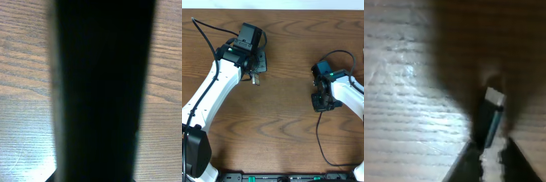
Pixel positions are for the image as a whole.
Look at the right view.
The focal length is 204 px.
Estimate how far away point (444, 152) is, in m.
0.108
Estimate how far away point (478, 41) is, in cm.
8.1
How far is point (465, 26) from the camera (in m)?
0.078
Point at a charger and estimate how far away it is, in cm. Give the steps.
Pixel: (493, 119)
Opposite edges: (478, 116), (499, 123)
Apparent size = sqrt((499 - 478)^2 + (123 - 116)^2) = 22 px
Actual size ≈ 1.0 cm
Depth = focal length * actual size / apparent size = 204 * 1.0 / 22 = 9.3 cm
